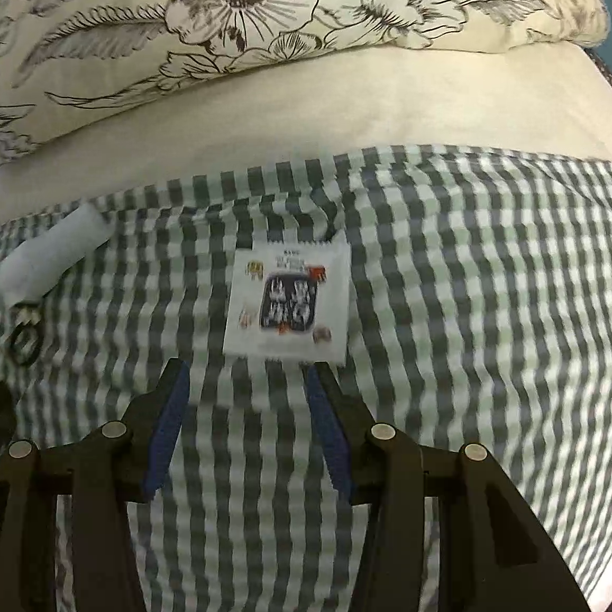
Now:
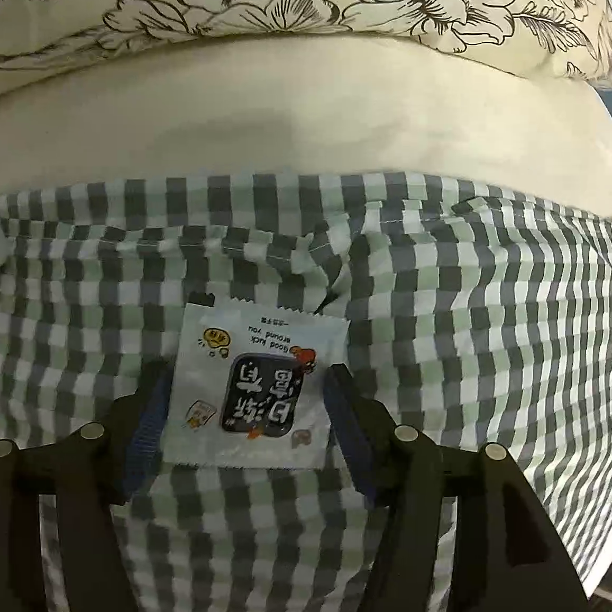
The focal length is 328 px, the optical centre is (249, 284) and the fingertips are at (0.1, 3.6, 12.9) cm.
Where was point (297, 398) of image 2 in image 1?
[314, 305]
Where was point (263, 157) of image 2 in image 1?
[281, 151]
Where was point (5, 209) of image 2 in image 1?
[104, 205]
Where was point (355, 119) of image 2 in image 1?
[343, 116]
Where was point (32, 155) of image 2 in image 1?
[120, 167]
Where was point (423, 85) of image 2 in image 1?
[398, 79]
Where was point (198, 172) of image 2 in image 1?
[241, 166]
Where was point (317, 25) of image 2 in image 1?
[309, 52]
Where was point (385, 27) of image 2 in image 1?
[361, 42]
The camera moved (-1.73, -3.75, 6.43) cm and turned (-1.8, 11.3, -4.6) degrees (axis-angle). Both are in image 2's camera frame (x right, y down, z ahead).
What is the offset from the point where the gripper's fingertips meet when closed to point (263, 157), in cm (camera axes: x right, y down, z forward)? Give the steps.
In image 1: (281, 151)
Lens distortion: too large to triangulate
Depth by eye ≈ 13.7 cm
Right of the camera ≈ 0.6 cm
Down from the camera ≈ -5.6 cm
Offset = (right, down, depth) - fingertips = (0.6, -5.6, 13.7) - (0.1, 3.6, 12.9) = (0.5, -9.2, 0.8) cm
Would closing now pinch that exact spot? no
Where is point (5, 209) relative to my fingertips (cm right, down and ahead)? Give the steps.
In image 1: (104, 205)
Lens distortion: too large to triangulate
Depth by eye ≈ 13.5 cm
Right of the camera ≈ -13.0 cm
Down from the camera ≈ -4.0 cm
Offset = (right, down, depth) - fingertips = (-13.0, -4.0, 13.5) - (0.1, 3.6, 12.9) = (-13.1, -7.6, 0.6) cm
Would closing now pinch that exact spot? no
